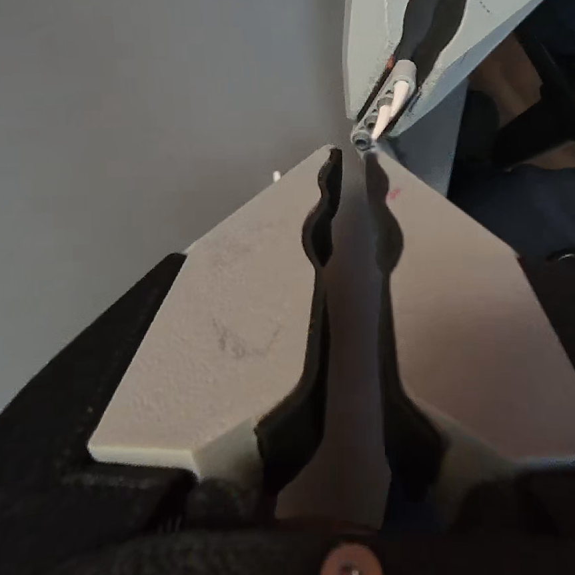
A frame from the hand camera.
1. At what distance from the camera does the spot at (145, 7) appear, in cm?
The distance between the lens and the spot at (145, 7) is 14.0 centimetres.
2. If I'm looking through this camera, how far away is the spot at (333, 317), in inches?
The distance from the camera to the spot at (333, 317) is 6.7 inches.
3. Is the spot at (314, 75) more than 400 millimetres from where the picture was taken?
No
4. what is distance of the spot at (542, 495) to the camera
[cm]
Seen from the camera, the spot at (542, 495) lies at a depth of 6.2 centimetres.
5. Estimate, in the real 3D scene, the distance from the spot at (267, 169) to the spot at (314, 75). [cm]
Between the spot at (267, 169) and the spot at (314, 75), the distance is 4.3 centimetres.
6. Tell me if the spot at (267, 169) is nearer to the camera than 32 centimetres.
Yes
